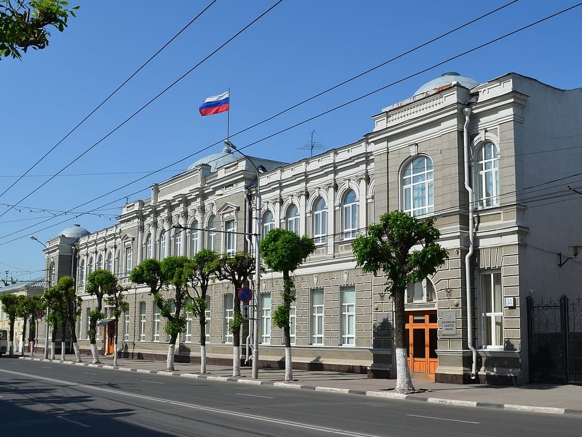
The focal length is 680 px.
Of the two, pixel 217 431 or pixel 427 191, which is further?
pixel 427 191

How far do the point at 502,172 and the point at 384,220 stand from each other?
512 cm

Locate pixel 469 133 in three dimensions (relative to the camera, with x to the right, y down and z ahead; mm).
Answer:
(6864, -3262, 25984)

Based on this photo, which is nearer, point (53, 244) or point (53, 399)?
point (53, 399)

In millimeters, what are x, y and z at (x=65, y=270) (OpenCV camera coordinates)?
(-22730, 5243, 68375)

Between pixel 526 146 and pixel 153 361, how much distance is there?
31691mm

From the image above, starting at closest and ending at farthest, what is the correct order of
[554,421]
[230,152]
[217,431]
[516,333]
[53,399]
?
[217,431] → [554,421] → [53,399] → [516,333] → [230,152]

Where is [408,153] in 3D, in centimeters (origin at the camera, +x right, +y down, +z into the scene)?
(486, -267, 2808)

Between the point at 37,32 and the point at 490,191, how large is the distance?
1976 cm

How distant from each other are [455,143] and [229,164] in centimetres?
1895

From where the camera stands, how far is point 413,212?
91.7 feet

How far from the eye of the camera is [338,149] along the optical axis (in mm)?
33719

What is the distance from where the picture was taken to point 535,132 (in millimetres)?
25609

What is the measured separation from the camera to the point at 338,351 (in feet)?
106

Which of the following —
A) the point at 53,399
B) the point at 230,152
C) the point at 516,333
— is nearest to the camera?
the point at 53,399

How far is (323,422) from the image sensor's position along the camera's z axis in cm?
1397

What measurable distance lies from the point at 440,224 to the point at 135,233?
32933mm

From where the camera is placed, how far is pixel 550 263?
25.4 metres

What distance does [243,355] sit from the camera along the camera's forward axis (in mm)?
38781

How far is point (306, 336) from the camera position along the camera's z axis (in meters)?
34.7

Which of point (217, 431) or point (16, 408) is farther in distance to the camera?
point (16, 408)

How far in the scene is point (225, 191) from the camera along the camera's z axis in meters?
42.2

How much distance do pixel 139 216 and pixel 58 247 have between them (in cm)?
1982
